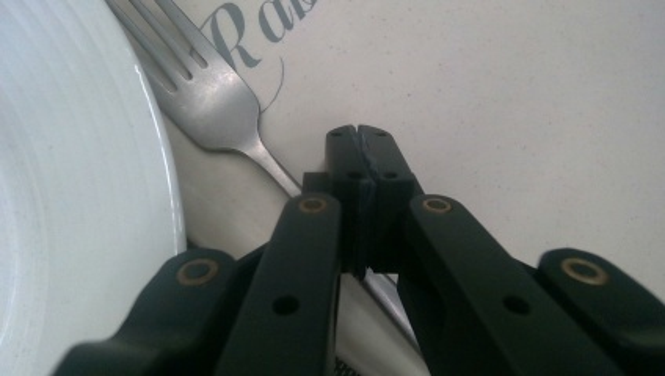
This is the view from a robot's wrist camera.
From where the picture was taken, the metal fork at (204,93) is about 4 in away.
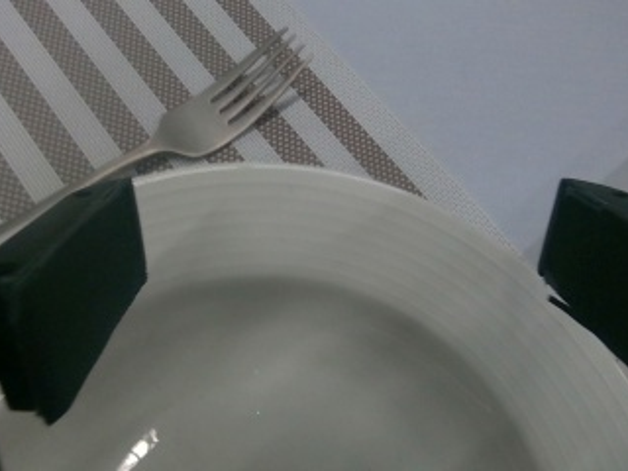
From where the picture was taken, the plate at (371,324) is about 5 in away.
